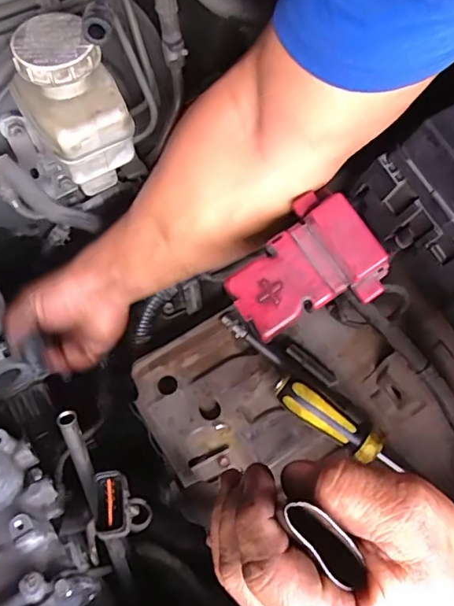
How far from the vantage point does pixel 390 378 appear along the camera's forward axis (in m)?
0.482

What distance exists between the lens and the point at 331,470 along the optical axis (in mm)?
229

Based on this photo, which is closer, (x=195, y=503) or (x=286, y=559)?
(x=286, y=559)

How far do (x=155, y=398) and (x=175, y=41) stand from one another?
33.1 centimetres

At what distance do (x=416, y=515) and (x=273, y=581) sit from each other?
0.206 feet

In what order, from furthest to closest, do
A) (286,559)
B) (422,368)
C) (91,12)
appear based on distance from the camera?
(422,368) → (91,12) → (286,559)

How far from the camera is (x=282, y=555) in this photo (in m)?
0.213

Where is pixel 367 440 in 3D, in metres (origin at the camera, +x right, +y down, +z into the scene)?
(0.125, 0.122, 0.480)

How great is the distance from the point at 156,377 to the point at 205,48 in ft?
1.384

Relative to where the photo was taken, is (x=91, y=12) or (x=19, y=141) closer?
(x=91, y=12)

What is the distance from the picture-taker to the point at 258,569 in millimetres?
213

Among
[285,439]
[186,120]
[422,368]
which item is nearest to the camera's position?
[186,120]

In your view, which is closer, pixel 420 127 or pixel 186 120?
pixel 420 127

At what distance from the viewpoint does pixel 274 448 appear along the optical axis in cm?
50.1

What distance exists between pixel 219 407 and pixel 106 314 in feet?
0.466

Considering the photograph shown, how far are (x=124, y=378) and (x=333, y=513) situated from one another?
46.1cm

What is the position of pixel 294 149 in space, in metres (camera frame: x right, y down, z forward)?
(0.043, -0.097, 0.338)

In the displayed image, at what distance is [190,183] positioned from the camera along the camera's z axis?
378 millimetres

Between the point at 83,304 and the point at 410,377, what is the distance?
11.85 inches

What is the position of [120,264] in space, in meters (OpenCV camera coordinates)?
(-0.092, -0.034, 0.457)

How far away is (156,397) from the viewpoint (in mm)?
520

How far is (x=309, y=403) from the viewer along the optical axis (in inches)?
19.28

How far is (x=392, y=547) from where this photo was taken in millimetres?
215
